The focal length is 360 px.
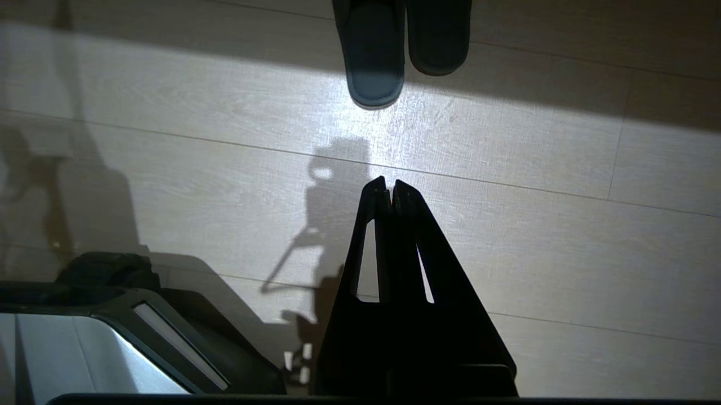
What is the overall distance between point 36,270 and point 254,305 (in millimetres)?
329

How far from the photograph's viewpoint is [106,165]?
52.8 cm

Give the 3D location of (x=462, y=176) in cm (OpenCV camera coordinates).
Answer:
(14.9, -3.8, 53.4)

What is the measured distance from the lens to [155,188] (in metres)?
0.53

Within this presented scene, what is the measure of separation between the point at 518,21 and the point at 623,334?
19.67 inches

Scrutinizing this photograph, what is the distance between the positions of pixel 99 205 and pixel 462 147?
0.54m

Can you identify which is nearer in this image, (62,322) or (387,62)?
(62,322)

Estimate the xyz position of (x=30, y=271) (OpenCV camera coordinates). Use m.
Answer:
(-0.495, 0.103, 0.537)

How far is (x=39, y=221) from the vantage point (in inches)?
20.96

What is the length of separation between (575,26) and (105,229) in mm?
750

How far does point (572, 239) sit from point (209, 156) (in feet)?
1.81

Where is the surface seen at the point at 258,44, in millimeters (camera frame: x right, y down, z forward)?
(-147, -226, 517)

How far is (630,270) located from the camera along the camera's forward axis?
0.55 metres

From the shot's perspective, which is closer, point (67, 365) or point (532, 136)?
point (67, 365)

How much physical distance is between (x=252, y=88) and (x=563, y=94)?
1.483ft

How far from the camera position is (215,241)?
21.18 inches

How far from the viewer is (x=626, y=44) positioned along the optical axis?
520mm

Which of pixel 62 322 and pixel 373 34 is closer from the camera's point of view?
pixel 62 322

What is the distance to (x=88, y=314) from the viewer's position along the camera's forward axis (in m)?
0.30

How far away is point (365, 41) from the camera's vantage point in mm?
500

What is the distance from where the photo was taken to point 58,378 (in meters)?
0.30
